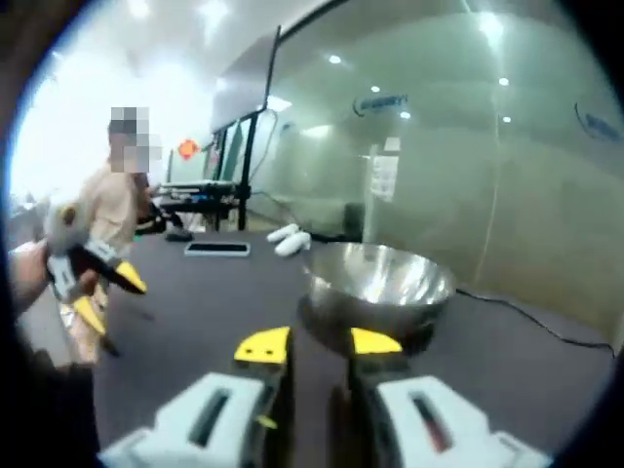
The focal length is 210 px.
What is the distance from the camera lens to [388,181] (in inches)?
25.91

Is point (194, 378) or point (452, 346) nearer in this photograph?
point (194, 378)

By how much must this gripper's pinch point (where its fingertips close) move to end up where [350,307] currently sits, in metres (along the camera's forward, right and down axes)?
(0.049, 0.016, 0.009)

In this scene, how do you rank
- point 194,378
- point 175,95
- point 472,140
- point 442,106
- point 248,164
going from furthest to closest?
point 175,95 > point 248,164 > point 442,106 > point 472,140 > point 194,378

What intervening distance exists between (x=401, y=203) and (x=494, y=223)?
315mm

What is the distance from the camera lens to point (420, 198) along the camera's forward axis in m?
0.574

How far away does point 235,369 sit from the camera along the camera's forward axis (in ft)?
0.193

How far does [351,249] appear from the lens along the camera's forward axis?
33.5 cm

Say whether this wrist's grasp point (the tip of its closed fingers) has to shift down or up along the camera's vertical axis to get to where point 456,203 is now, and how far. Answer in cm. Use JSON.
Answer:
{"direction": "up", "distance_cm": 14.8}

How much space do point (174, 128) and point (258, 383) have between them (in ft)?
13.783

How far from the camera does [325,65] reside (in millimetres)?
814

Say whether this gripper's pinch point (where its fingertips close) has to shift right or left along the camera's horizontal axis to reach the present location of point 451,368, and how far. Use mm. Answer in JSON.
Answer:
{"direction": "right", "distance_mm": 146}

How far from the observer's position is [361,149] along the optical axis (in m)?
0.729

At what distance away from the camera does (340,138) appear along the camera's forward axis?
802 millimetres

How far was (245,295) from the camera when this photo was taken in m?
0.303

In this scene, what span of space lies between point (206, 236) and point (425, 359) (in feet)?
2.145

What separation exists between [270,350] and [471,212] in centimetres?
58.6

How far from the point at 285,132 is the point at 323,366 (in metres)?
1.235

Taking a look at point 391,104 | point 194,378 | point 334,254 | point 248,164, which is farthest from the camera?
point 248,164

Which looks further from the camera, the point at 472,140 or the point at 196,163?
the point at 196,163

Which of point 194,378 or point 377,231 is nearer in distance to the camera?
point 194,378

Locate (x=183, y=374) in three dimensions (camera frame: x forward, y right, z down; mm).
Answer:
(128, -128, 131)

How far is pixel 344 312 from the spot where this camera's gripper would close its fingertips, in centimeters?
5.9

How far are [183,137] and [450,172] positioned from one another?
161.47 inches

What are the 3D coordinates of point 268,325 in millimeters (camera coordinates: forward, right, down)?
(241, -66, 114)

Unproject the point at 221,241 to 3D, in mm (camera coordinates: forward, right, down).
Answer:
(570, -294, 15)

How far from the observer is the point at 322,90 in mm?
853
